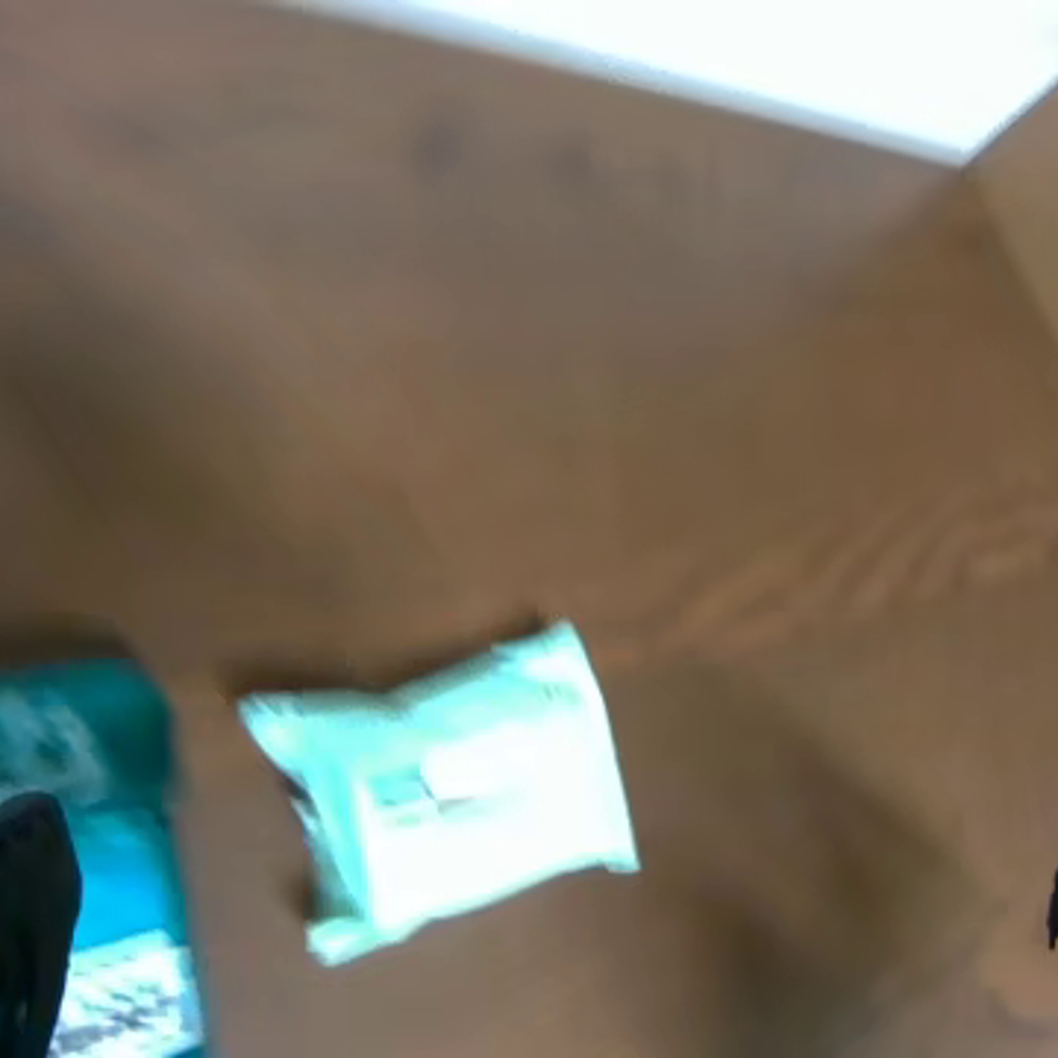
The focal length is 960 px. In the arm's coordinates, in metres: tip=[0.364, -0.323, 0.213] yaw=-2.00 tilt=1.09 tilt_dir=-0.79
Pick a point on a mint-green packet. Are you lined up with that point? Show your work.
Mint-green packet: at (451, 774)
Spot straight below the gripper: (155, 984)
Offset right in the picture ≈ 0.076 m
Offset up in the picture ≈ 0.065 m
Picture right, in the arm's axes = (cos(yaw), sin(yaw)) = (cos(-2.00), sin(-2.00)) = (-0.416, -0.909)
Picture up, in the arm's axes = (-sin(yaw), cos(yaw)) = (0.909, -0.416)
Move = offset right × picture right + offset up × picture up = 0.076 × (-0.416, -0.909) + 0.065 × (0.909, -0.416) = (0.027, -0.096) m
New position = tip + move = (0.364, -0.323) + (0.027, -0.096) = (0.391, -0.419) m
Length of the move = √(0.027² + (-0.096)²) = 0.100 m
Lined up (within 0.02 m)? 0.100 ≥ 0.02, so no
